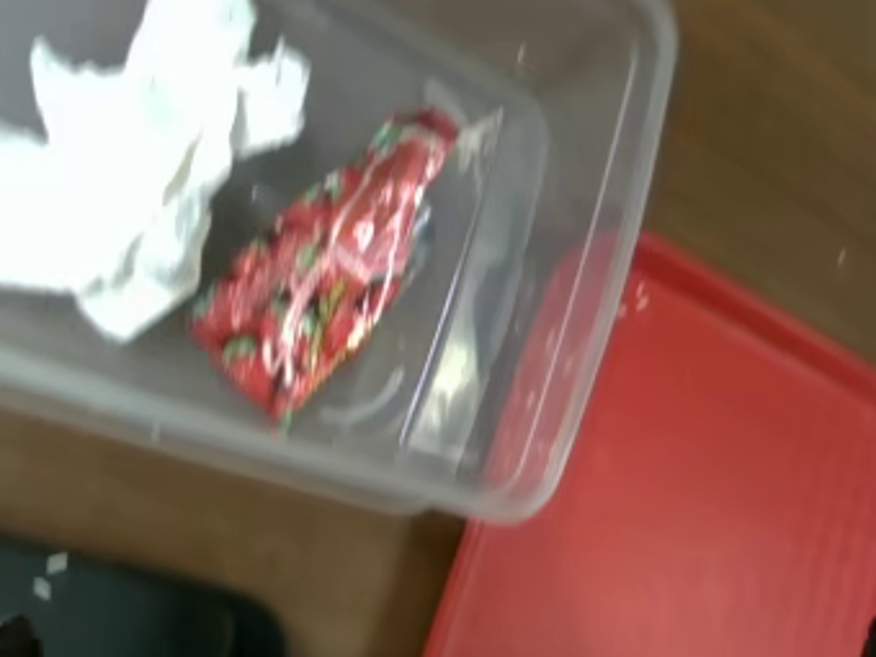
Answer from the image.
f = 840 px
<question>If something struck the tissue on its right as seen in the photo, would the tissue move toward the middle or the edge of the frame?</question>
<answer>The edge.</answer>
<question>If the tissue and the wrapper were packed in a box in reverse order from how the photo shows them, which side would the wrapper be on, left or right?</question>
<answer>Left.</answer>
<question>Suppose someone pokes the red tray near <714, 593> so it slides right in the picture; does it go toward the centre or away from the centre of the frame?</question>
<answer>Away from the centre.</answer>
